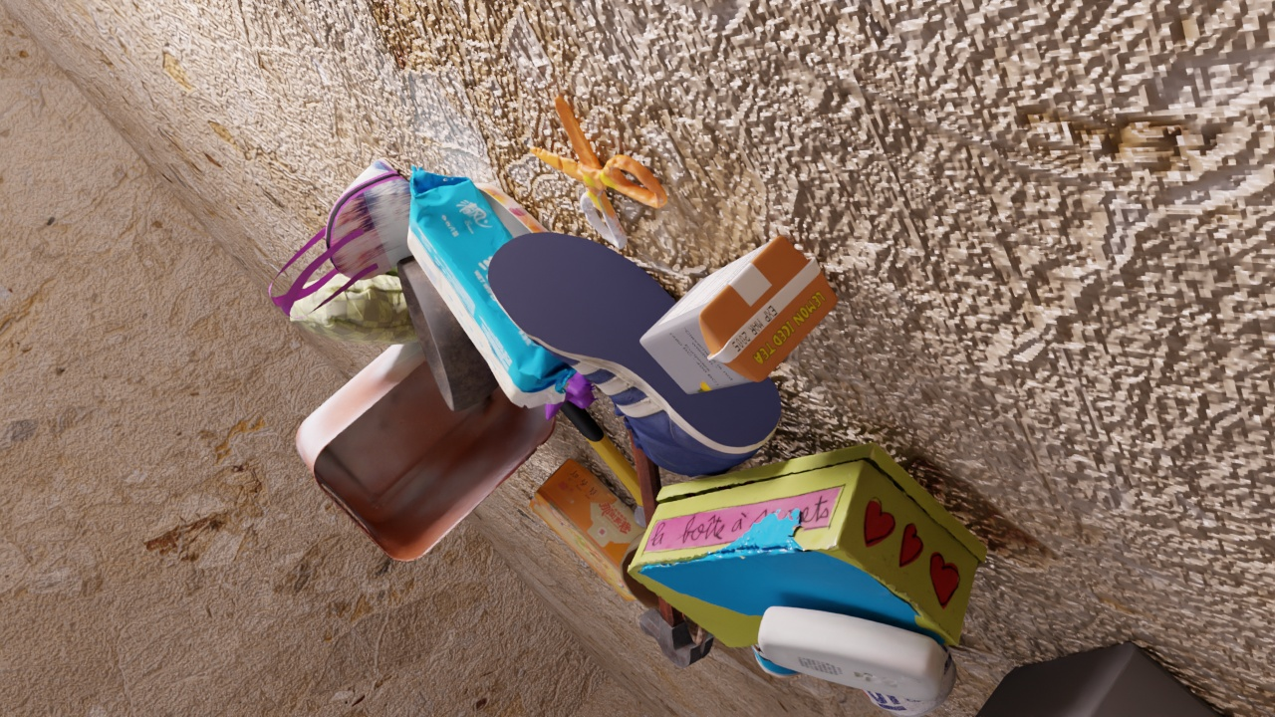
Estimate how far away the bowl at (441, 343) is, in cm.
92.2
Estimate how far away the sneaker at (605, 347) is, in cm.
68.1
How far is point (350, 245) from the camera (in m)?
0.86
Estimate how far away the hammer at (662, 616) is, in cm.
90.1
